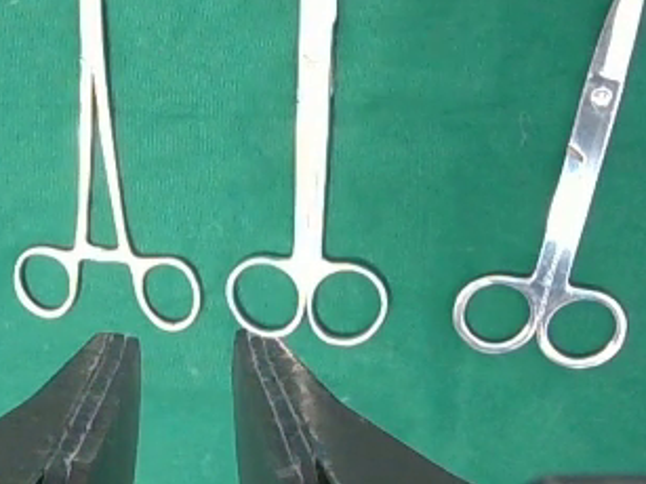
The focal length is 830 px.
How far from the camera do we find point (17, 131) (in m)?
0.272

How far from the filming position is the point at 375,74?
255 millimetres

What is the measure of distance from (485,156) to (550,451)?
0.110m

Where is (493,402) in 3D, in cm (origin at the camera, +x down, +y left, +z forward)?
(5.5, -5.7, 29.6)

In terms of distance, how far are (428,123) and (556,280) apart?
0.066 m

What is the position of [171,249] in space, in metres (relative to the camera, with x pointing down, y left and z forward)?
(0.003, 0.053, 0.285)

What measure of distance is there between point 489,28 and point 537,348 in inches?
4.18

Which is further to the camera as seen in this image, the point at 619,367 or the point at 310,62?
the point at 619,367

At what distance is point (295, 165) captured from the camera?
10.57 inches

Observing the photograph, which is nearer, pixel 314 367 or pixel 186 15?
pixel 186 15

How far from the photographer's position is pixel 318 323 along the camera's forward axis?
28.9 centimetres

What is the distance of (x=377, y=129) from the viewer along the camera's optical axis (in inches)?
10.32

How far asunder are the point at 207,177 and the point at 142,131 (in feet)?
0.087

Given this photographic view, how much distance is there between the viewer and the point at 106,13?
0.835 feet

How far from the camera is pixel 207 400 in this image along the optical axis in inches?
12.10

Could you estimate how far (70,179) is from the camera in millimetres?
278

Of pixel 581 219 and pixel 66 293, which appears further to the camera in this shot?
pixel 66 293

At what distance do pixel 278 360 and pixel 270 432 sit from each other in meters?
0.026

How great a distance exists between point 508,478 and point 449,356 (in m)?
0.054

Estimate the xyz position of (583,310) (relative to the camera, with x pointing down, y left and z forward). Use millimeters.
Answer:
(22, -82, 279)

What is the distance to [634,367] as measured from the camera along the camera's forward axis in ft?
0.936
